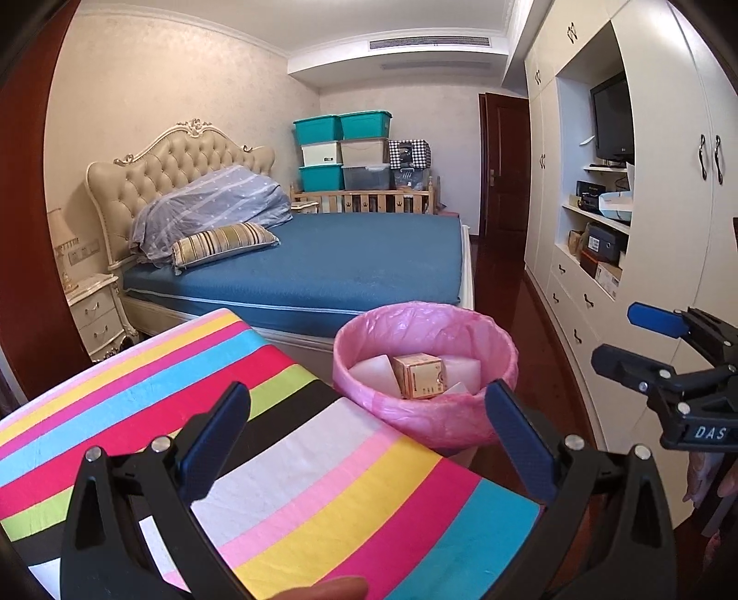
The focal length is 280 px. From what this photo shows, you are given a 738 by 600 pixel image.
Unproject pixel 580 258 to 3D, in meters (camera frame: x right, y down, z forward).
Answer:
(1.171, -0.252, 1.239)

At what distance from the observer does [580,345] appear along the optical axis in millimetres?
1190

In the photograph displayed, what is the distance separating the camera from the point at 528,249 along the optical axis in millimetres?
2474

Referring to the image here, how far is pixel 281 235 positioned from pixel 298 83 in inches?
117.49

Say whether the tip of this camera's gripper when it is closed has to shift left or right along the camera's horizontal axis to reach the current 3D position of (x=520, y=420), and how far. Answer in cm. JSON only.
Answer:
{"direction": "right", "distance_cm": 5.0}

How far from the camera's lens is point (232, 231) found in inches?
51.14

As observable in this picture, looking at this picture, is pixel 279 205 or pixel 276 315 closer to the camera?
pixel 276 315

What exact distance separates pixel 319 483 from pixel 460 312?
0.320 metres

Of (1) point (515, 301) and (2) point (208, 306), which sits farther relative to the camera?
(1) point (515, 301)

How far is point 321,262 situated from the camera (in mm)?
1133

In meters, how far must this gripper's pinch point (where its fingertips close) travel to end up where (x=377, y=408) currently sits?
0.159

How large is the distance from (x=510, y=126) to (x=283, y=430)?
4020mm

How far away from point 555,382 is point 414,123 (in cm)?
363.5

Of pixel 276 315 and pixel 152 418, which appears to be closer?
pixel 152 418

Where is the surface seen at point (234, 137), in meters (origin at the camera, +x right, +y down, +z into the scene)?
(-1.334, -1.645, 2.241)

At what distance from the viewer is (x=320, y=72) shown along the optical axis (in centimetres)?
284.0

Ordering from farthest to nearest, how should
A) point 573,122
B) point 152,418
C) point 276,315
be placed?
point 573,122, point 276,315, point 152,418

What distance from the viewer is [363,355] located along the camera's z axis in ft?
1.419

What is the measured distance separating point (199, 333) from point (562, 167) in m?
2.163

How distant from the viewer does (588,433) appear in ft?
2.959

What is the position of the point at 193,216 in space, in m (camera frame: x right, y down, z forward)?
(-1.074, -0.536, 1.443)

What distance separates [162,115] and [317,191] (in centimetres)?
216.2

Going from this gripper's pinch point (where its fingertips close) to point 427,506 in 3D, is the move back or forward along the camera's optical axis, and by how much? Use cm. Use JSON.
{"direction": "forward", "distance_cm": 5.5}

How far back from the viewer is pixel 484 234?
3594 millimetres

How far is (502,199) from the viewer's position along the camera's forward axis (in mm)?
3277

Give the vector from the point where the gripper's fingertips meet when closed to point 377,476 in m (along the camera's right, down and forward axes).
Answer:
(0.008, 0.114, 0.083)

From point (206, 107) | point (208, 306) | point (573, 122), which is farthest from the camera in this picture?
point (206, 107)
